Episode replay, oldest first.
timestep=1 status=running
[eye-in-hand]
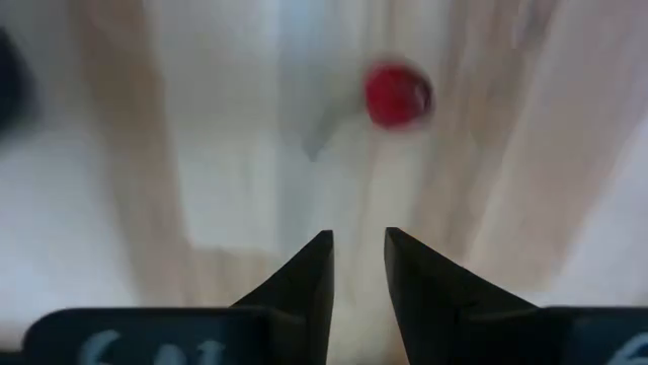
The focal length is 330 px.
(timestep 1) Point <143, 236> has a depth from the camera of 162 mm.
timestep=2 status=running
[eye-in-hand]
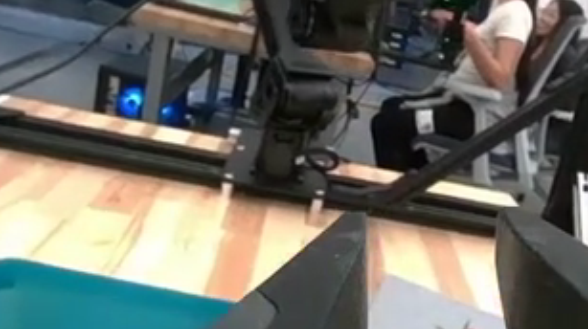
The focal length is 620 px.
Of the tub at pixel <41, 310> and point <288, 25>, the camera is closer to the tub at pixel <41, 310>.
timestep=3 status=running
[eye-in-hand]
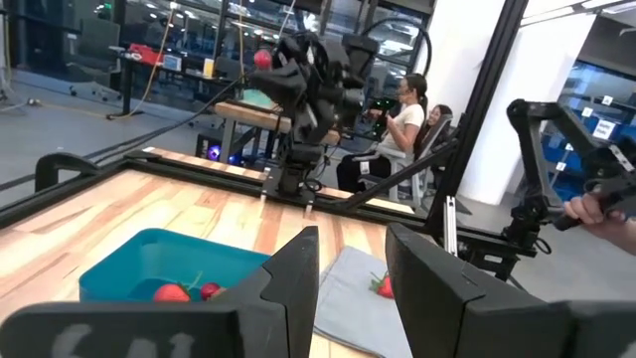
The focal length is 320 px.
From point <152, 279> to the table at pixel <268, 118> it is 1650 mm.
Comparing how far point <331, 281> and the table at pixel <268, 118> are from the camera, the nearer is point <331, 281>.
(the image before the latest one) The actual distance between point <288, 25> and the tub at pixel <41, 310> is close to 395 mm.
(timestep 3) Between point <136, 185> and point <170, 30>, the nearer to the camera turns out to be point <136, 185>.
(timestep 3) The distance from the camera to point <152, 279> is 404 mm.
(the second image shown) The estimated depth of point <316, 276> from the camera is 79 mm.
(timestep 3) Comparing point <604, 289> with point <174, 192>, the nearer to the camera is point <174, 192>.
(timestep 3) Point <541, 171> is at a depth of 773 mm.
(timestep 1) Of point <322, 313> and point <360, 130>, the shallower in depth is point <322, 313>.
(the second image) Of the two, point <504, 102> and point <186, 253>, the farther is point <504, 102>.
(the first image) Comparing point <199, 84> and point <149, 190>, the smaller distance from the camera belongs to point <199, 84>.
